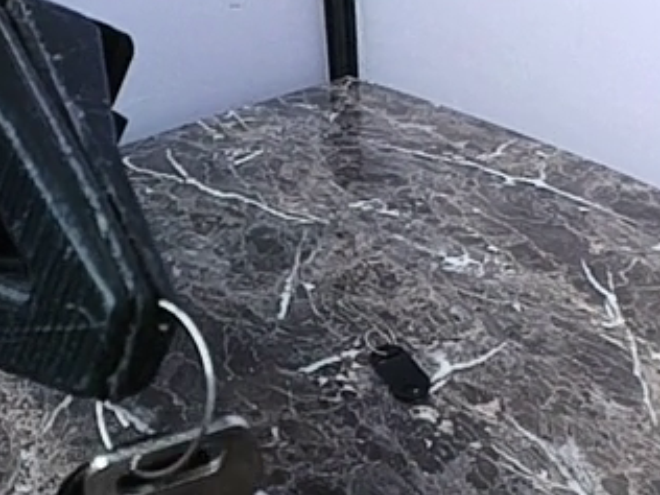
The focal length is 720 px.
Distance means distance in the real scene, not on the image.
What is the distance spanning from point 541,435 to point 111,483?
0.32 meters

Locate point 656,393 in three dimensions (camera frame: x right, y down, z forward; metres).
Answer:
(0.195, 0.081, 0.388)

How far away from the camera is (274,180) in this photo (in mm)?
638

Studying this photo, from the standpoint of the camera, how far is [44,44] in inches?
4.32

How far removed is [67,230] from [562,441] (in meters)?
0.33

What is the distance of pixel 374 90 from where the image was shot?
2.811 ft

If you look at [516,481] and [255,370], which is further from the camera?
[255,370]

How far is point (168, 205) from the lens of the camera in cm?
60.7

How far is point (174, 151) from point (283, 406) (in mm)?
395

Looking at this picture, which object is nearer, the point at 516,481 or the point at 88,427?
the point at 516,481

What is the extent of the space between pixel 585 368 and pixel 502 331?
2.35 inches

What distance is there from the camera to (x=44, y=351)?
8.4cm

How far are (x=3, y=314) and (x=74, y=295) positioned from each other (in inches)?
0.56

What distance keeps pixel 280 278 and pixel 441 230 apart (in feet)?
0.45

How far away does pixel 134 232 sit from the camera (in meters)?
0.09

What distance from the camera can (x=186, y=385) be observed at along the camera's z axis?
40.3 centimetres

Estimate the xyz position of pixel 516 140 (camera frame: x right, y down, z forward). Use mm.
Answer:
(192, -109, 713)

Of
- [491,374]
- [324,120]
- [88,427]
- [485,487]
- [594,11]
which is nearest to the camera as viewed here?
[485,487]

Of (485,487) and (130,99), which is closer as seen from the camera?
(485,487)

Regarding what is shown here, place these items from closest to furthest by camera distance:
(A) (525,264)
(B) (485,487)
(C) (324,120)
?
(B) (485,487) < (A) (525,264) < (C) (324,120)

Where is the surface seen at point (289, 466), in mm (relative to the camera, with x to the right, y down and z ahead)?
(-19, 110, 348)

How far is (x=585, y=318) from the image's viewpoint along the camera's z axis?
0.45 m

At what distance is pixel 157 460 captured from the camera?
0.288 feet
